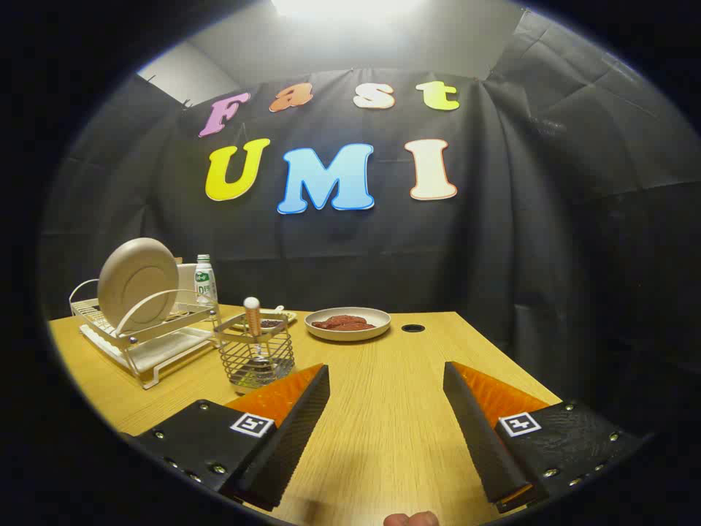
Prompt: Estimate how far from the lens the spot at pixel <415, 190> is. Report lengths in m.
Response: 0.788 m

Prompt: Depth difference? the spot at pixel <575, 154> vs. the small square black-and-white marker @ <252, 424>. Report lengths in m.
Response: 0.338 m

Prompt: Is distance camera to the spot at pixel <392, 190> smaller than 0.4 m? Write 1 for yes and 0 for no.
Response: 0

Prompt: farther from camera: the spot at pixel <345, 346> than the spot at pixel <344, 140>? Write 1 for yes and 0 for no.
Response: 0

